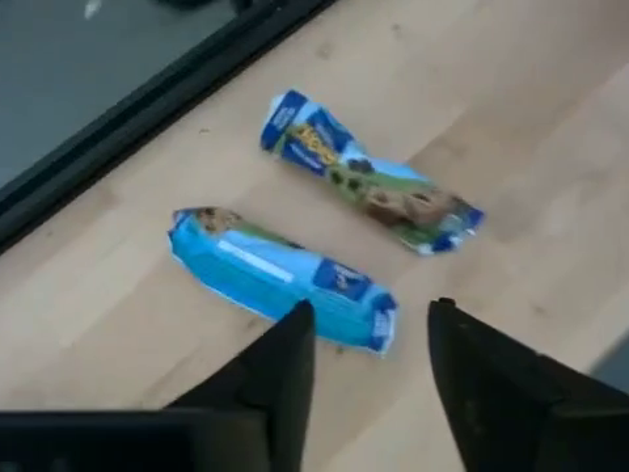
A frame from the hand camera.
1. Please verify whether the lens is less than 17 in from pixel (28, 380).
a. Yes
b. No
a
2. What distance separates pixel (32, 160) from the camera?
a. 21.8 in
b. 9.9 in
b
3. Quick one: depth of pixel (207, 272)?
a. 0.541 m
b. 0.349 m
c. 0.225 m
c
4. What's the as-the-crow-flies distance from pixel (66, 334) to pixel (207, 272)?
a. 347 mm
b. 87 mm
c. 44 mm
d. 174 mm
b
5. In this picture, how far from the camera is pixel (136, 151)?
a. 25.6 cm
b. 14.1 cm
a
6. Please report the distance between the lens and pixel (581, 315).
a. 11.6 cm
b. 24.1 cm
b
